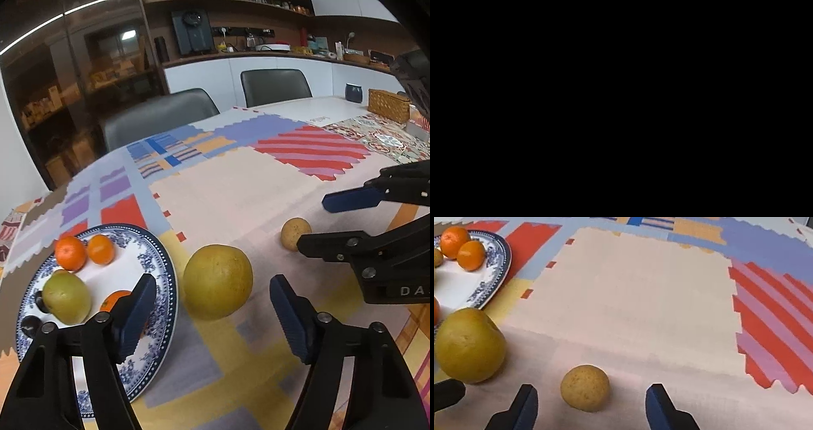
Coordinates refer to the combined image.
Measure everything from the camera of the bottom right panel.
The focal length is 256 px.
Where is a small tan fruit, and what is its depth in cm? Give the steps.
Location: (585, 388)
Edge pixels: (562, 378), (610, 396)
Span in pixels = sqrt((610 - 562)**2 + (396 - 378)**2) = 51 px
Real span ~ 2.9 cm
Distance from the camera = focal length * real span / span in pixels = 256 * 2.9 / 51 = 14.6 cm
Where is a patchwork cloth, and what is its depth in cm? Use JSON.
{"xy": [650, 293], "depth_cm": 22.3}
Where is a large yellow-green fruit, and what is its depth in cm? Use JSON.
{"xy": [470, 345], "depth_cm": 13.6}
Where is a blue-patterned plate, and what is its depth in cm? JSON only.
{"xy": [499, 268], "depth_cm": 23.3}
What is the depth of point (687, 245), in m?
0.287
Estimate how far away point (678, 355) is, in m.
0.176
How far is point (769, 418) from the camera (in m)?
0.135
